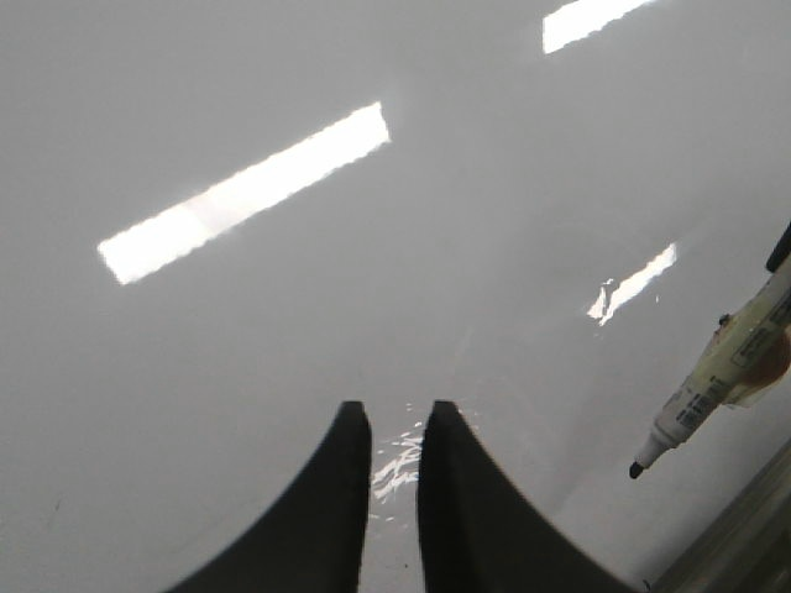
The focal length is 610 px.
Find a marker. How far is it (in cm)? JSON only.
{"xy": [748, 345], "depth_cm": 23.1}
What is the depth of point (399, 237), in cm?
36.5
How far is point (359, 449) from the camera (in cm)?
9.1
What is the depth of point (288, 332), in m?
0.33
